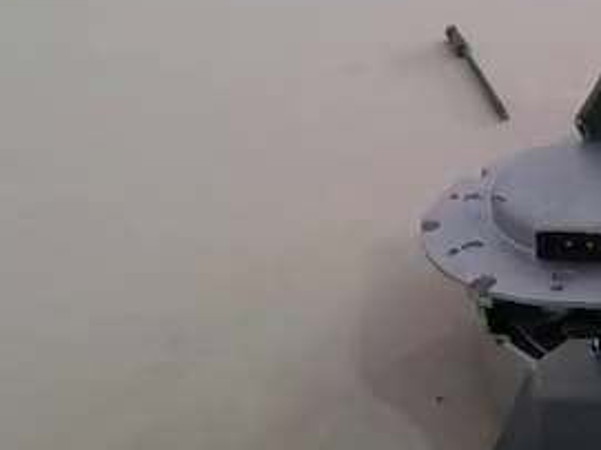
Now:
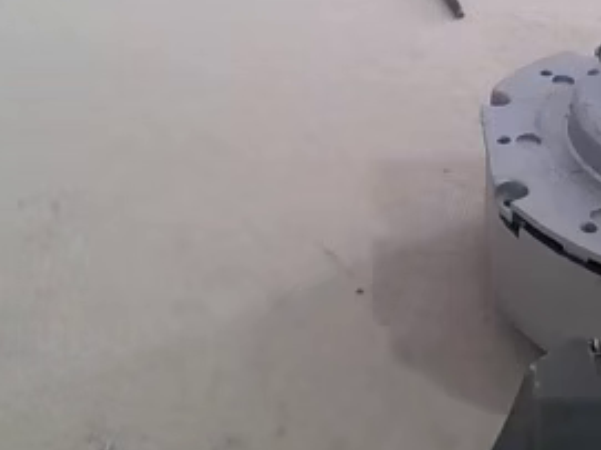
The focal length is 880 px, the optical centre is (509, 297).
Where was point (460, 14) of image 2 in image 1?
[504, 116]
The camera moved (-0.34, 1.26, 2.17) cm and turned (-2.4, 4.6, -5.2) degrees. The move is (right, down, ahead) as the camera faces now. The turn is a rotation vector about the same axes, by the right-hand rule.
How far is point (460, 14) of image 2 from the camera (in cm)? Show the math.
In image 1: (504, 116)
Lens distortion: small
With the camera's turn undone = (504, 116) rotated by (2.4, -4.6, 5.2) degrees = (451, 74)
Parallax in y = 74 − 14 = 60 px
Pixels from centre = 74 − 297 = -223 px
Depth = (focal length × move down − pixels from centre × move ahead) ÷ parallax = (880 × 1.26 − (-223) × 2.17) ÷ 60 = (1108.8 − (-483.91)) ÷ 60 = 1592.71 ÷ 60 = 26.5 cm
